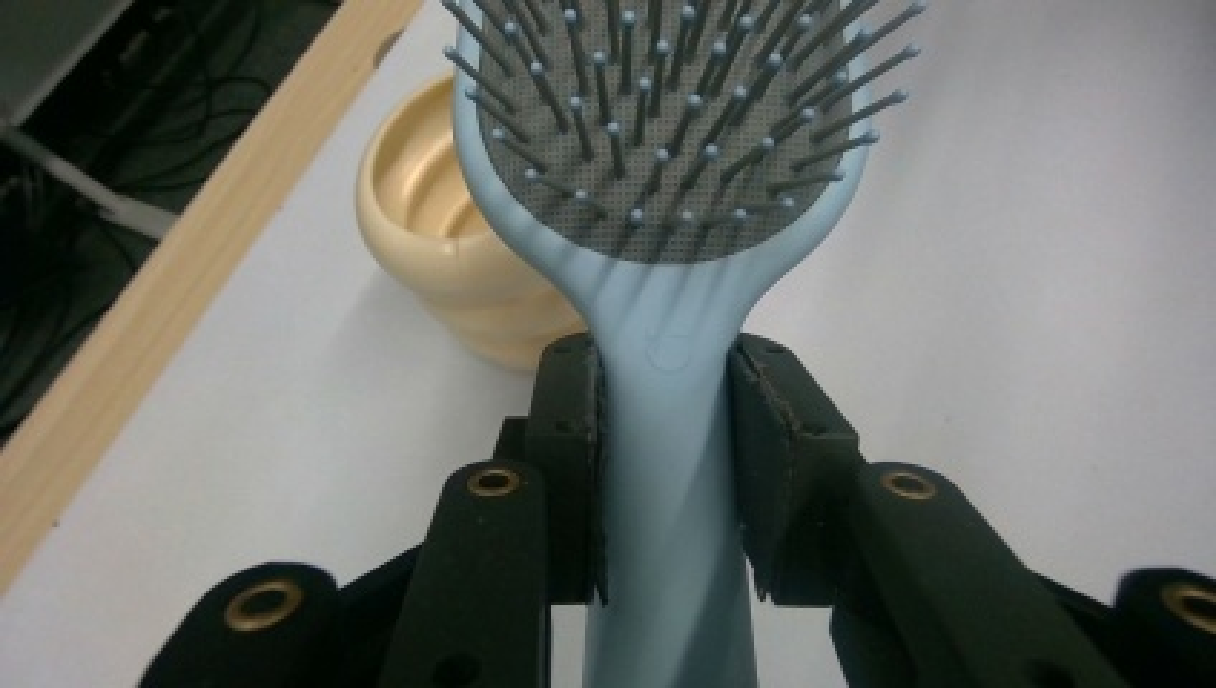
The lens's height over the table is 263 mm.
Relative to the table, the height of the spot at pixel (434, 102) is 91 mm.
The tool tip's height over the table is 155 mm.
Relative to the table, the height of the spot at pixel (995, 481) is 0 mm.
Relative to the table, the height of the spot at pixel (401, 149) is 86 mm.
